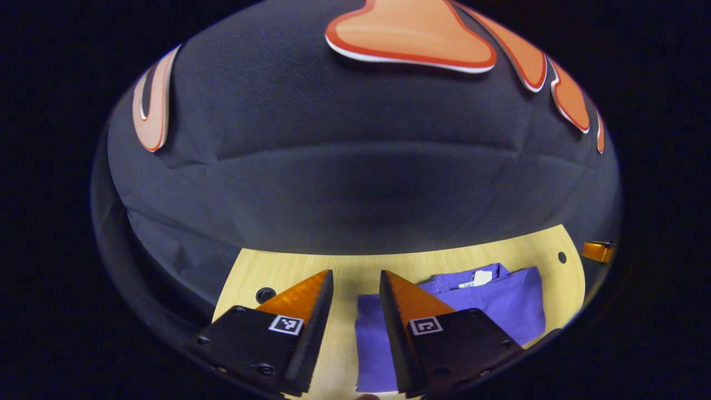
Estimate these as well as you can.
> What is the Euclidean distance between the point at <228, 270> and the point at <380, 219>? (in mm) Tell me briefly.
Looks like 609 mm.
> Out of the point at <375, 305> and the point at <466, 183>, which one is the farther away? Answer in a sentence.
The farther one is the point at <375, 305>.
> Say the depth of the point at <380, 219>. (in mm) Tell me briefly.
271 mm.
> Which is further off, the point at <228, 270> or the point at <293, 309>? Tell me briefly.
the point at <228, 270>
